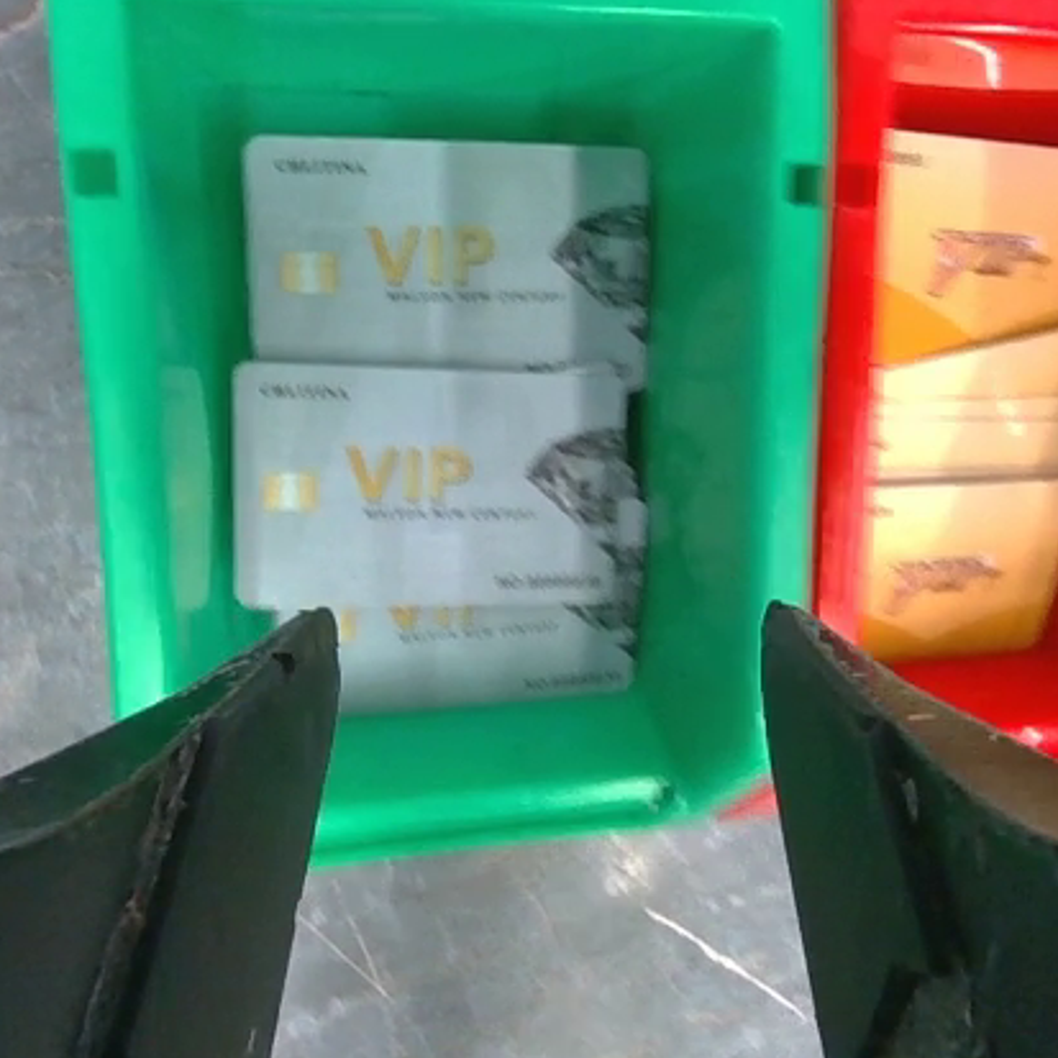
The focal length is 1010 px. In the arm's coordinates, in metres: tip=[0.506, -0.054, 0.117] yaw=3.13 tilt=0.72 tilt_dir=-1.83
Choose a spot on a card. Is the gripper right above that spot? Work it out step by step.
Card: pixel (470, 254)
Where the gripper would land: (474, 527)
Gap right in the image ≈ 0.000 m
Gap up in the image ≈ 0.060 m
Image right, in the arm's axes = (cos(yaw), sin(yaw)) = (cos(3.13), sin(3.13)) = (-1.000, 0.012)
Image up, in the arm's axes = (-sin(yaw), cos(yaw)) = (-0.012, -1.000)
Move = gap right * image right + gap up * image up = 0.000 * (-1.000, 0.012) + 0.060 * (-0.012, -1.000) = (-0.001, -0.060) m
Target = tip + move = (0.506, -0.054) + (-0.001, -0.060) = (0.505, -0.114) m
Distance to move = sqrt((-0.001)^2 + (-0.060)^2) = 0.060 m
Lined up (within 0.02 m)? 0.060 >= 0.02, so no
